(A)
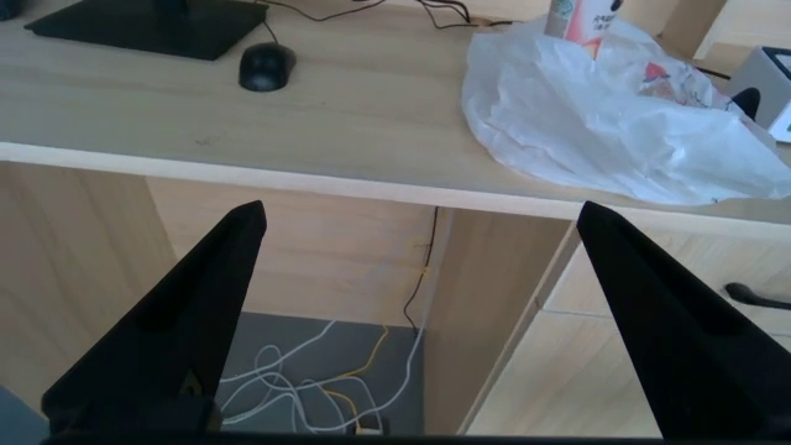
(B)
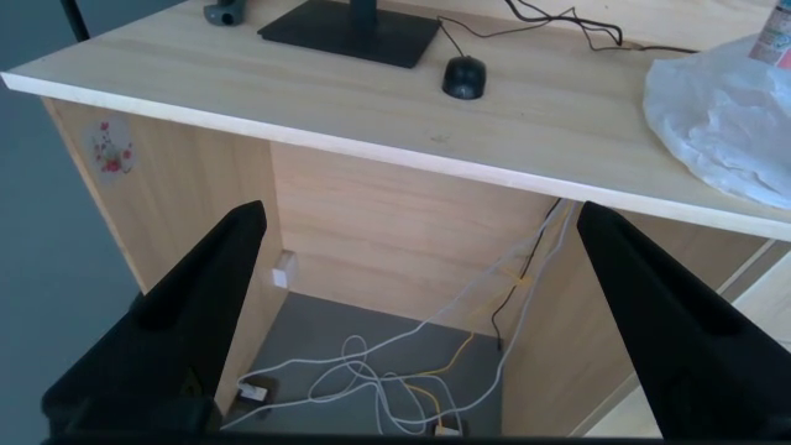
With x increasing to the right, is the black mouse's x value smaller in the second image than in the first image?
no
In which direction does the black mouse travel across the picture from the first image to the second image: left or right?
right
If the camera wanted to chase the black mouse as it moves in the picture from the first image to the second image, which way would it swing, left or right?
right
